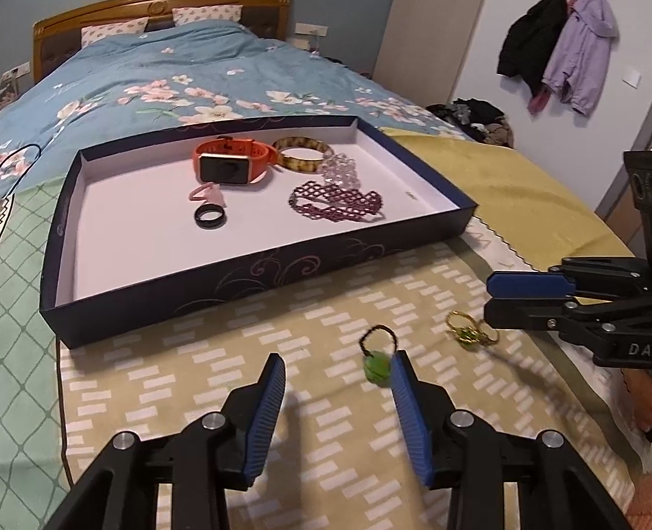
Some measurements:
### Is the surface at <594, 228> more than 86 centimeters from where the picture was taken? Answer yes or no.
No.

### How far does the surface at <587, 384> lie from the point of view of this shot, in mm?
155

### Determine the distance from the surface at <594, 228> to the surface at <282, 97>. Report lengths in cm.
79.1

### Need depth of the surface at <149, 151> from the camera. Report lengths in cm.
24.0

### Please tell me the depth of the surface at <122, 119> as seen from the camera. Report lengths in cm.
41.5

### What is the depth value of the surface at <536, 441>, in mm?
60

